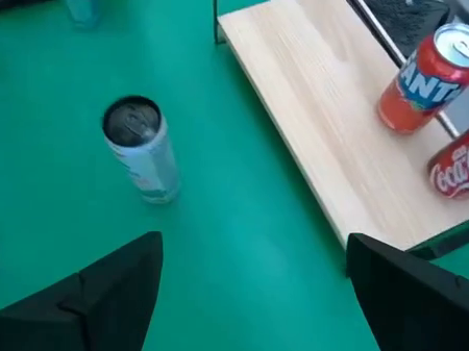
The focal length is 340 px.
Increasing the gripper's distance from the Fanta can at pixel x=429, y=77 requires a lateral move to the left.
The vertical direction in the image that takes the gripper away from the Fanta can at pixel x=429, y=77 is down.
